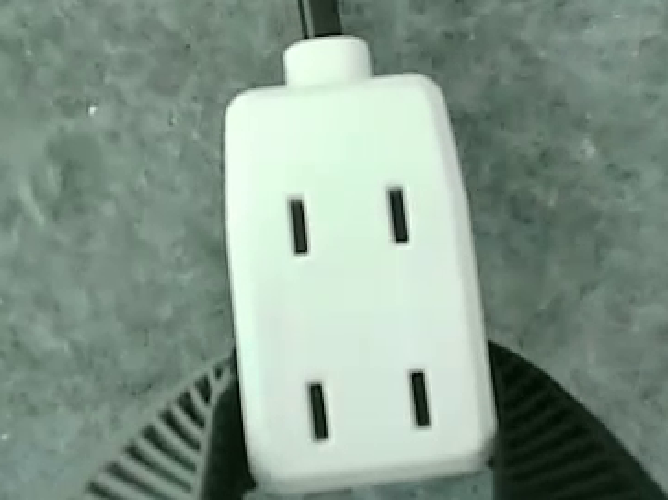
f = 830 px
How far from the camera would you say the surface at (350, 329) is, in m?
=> 0.101
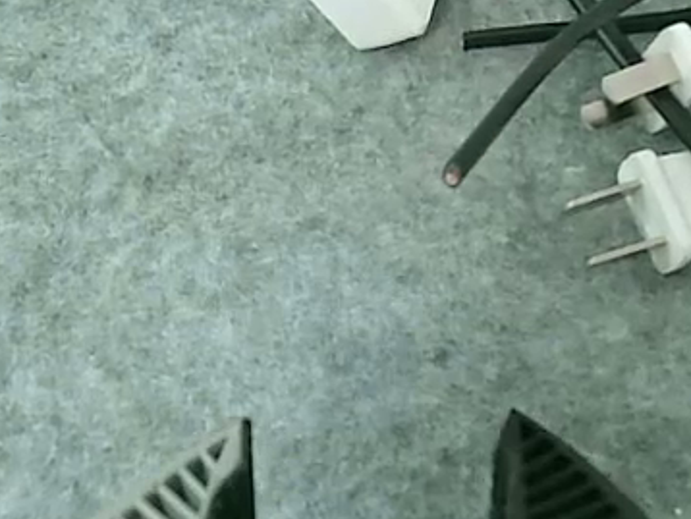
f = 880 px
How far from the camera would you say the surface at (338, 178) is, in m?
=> 0.160
